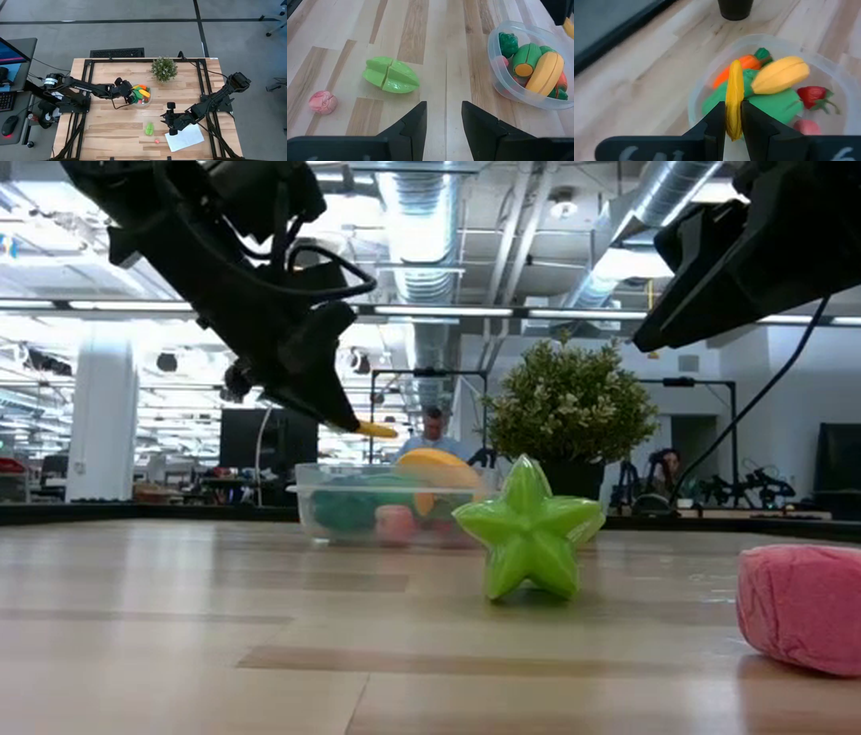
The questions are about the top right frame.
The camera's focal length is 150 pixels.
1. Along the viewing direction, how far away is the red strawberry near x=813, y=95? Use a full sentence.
The red strawberry near x=813, y=95 has a depth from the camera of 17.4 cm.
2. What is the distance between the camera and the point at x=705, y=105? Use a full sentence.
The point at x=705, y=105 lies at roughly 17.1 cm from the camera.
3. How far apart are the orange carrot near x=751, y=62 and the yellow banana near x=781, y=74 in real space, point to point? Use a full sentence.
Going straight from the orange carrot near x=751, y=62 to the yellow banana near x=781, y=74 covers 5.4 cm.
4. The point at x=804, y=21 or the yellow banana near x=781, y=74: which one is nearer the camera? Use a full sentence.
Between the point at x=804, y=21 and the yellow banana near x=781, y=74, the lens is nearest to the yellow banana near x=781, y=74.
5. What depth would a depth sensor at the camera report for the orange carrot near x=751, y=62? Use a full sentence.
From the look of it, the orange carrot near x=751, y=62 is 19.0 cm from the camera.
